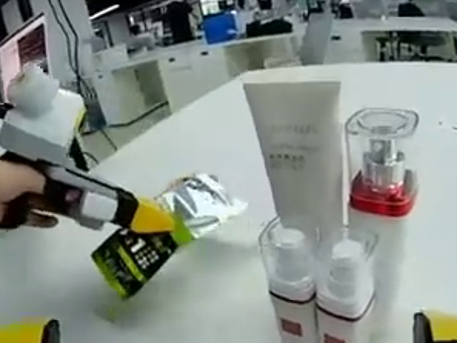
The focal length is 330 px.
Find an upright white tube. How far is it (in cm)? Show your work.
Pixel: (302, 159)
Edges: (263, 161), (342, 158)
Span in pixels = √((342 − 263)² + (161 − 158)²) = 79 px
Real span ≈ 5.0 cm
Distance = focal length × real span ÷ span in pixels = 330 × 5.0 ÷ 79 = 20.9 cm
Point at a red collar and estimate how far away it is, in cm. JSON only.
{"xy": [382, 199], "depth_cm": 16.5}
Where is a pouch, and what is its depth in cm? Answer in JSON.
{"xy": [143, 254], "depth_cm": 29.8}
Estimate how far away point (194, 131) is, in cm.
74.5
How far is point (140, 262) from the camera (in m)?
0.295
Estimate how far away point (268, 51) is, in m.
2.735
